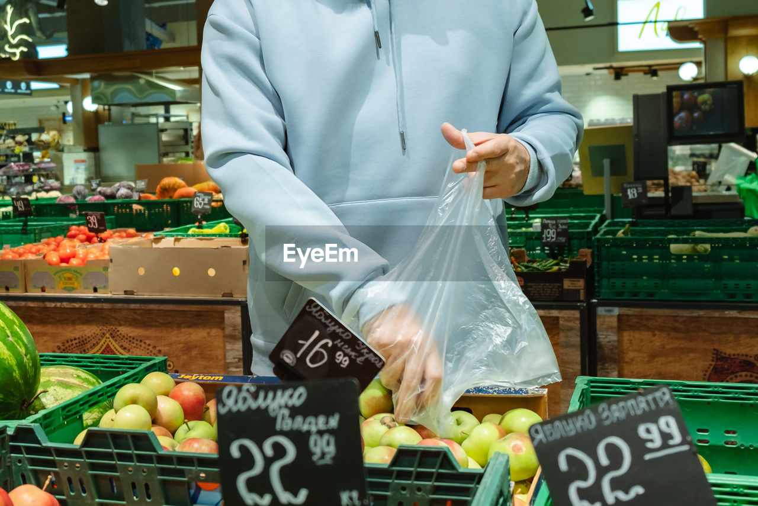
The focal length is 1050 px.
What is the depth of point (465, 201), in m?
1.307
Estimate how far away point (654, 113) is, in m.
3.837
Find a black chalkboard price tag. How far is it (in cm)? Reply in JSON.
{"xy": [323, 350], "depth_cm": 116.2}
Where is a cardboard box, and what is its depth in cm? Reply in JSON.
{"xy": [180, 267], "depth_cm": 272.0}
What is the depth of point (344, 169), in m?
1.377
